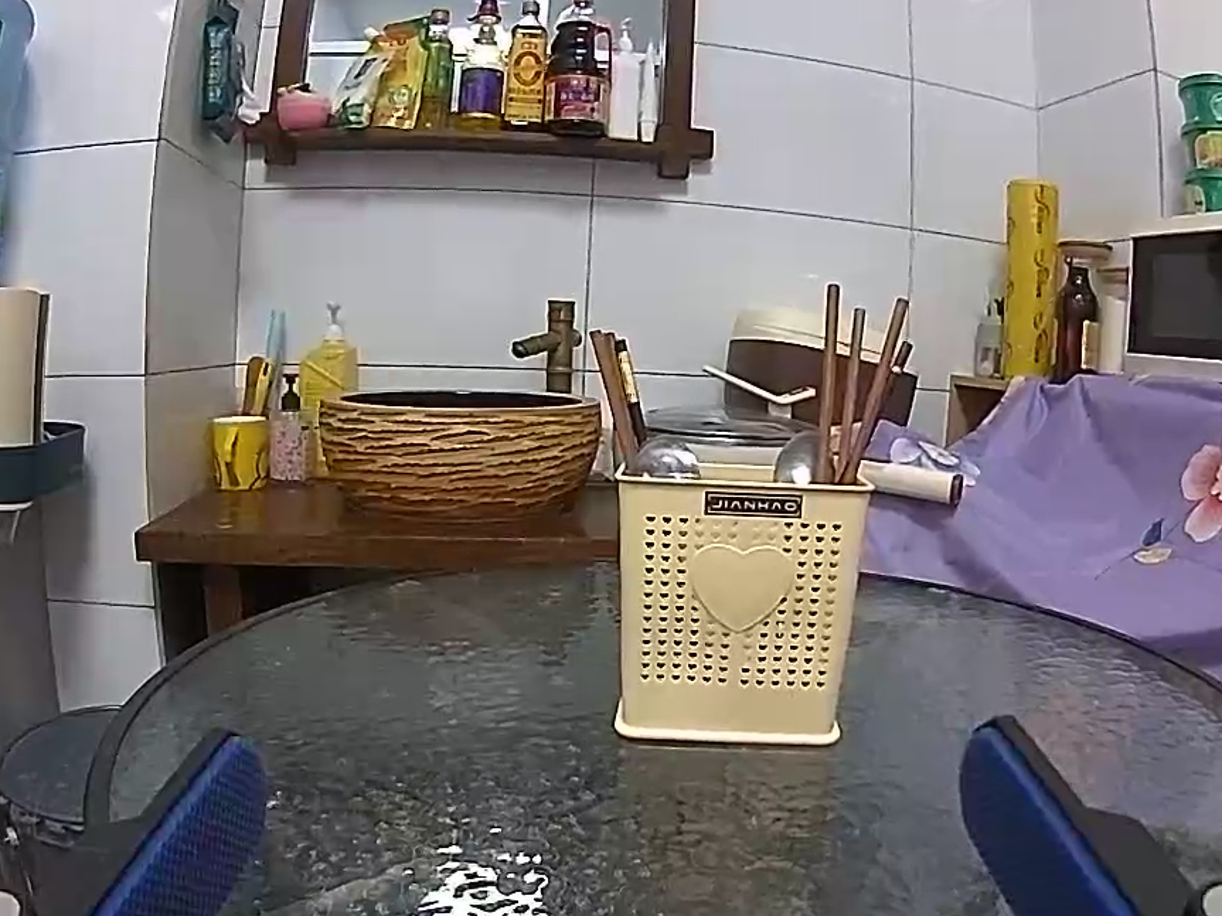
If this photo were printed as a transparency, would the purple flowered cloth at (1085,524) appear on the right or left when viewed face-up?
Right
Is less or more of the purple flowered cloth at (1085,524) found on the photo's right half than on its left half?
More
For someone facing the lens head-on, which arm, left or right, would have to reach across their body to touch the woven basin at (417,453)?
Left
